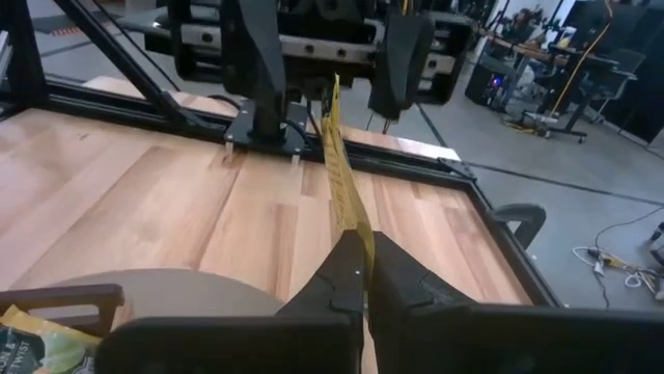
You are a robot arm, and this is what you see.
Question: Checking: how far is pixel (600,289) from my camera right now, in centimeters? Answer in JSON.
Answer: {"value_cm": 183.2}

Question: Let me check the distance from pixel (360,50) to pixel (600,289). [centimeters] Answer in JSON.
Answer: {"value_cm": 228.2}

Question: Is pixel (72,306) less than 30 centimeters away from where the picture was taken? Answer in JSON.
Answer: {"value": true}

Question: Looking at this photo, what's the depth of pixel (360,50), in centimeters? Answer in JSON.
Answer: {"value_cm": 21.0}

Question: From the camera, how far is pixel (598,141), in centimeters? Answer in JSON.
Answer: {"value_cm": 436.7}

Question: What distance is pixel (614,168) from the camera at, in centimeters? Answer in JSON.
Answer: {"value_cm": 363.1}

